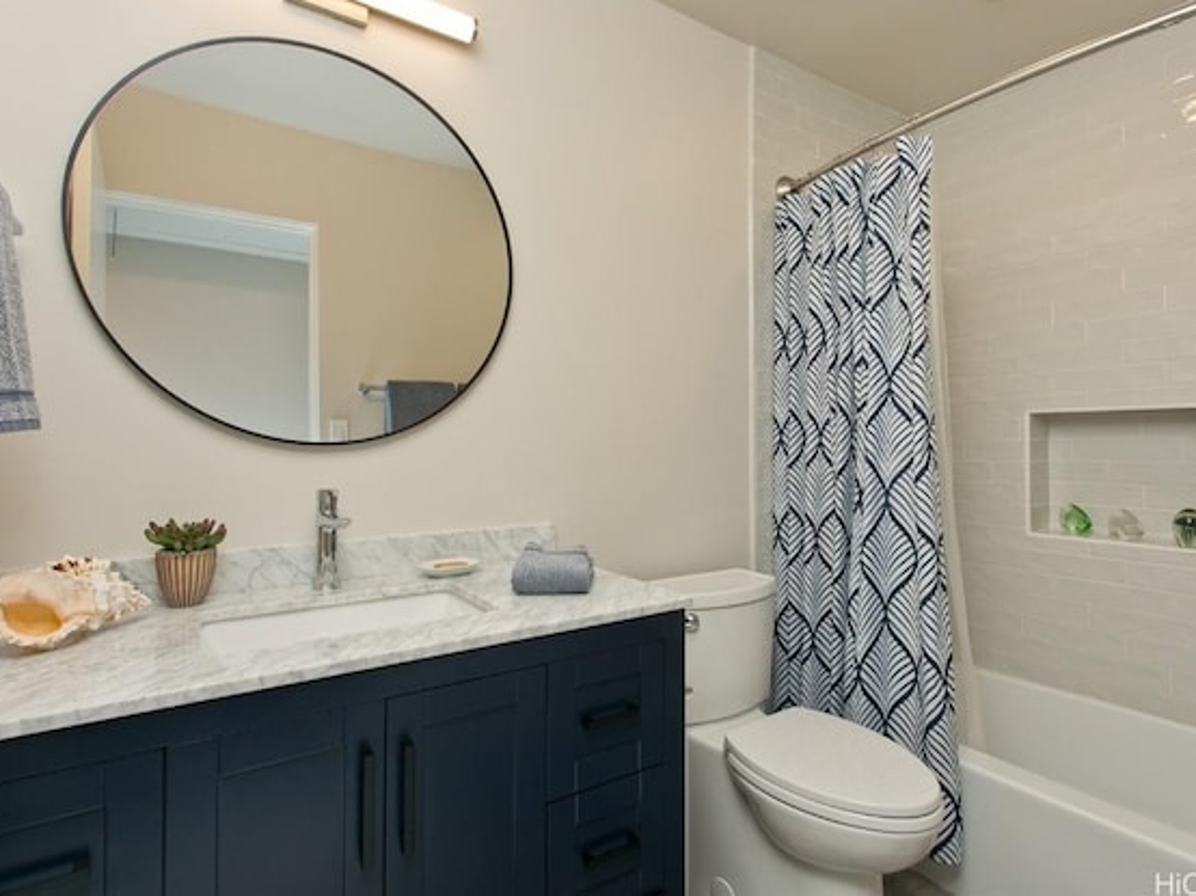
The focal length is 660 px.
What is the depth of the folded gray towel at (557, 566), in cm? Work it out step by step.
Edge pixels: (511, 570), (595, 570)
Real span ≈ 17.0 cm
Apparent span = 595 − 511 = 84 px
Depth = focal length × real span ÷ apparent span = 660 × 17.0 ÷ 84 = 133.6 cm
